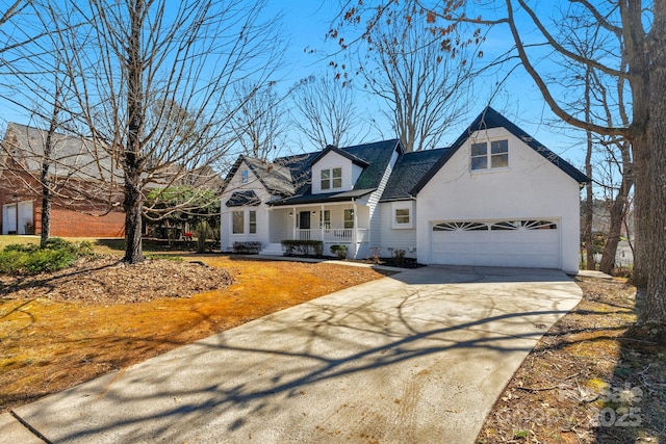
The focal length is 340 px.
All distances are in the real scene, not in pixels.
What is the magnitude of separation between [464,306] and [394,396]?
391 cm

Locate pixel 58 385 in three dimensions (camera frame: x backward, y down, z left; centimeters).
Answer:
(-329, 158, 266)

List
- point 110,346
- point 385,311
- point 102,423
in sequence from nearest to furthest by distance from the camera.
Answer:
point 102,423, point 110,346, point 385,311

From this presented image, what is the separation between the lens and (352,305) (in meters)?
6.66

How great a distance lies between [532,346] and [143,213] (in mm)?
9111

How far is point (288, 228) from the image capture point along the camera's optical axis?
2030cm

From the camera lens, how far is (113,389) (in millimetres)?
3199

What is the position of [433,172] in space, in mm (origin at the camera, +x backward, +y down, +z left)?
(-14141, -2079, -4179)

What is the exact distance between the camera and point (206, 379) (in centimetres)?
340

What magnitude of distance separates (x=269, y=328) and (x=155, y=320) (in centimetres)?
188

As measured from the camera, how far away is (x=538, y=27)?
21.7 ft

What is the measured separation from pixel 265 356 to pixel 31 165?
690 inches

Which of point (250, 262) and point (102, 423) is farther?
point (250, 262)

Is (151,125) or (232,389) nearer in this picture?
(232,389)

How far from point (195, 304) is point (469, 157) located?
11.6 m

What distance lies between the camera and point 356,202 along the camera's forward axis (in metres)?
15.9

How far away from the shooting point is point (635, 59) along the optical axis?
6.98 metres

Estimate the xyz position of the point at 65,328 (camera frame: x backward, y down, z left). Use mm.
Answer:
(-4934, 1541, 3891)

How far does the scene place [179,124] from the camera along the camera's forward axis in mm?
7199

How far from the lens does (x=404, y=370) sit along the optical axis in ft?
11.8

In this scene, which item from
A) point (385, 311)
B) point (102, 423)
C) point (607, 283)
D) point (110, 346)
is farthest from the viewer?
point (607, 283)

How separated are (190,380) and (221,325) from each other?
6.09 feet

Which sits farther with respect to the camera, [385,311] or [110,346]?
[385,311]
